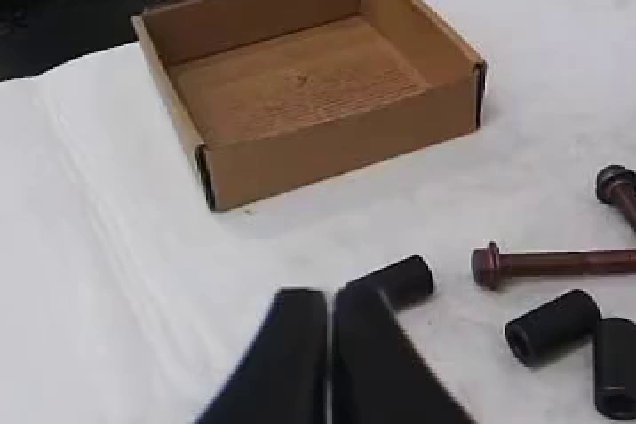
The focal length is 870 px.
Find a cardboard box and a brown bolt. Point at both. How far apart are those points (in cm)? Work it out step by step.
Cardboard box: at (302, 75), depth ~ 51.6 cm
Brown bolt: at (619, 185), depth ~ 39.4 cm
Difference across the image ~ 15.3 cm
Depth difference = 51.6 - 39.4 = 12.2 cm
Total distance = sqrt(difference across the image**2 + depth difference**2) = sqrt(15.3**2 + 12.2**2) = 19.6 cm
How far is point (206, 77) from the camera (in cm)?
52.4
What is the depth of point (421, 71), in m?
0.50
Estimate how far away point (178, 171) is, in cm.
45.5
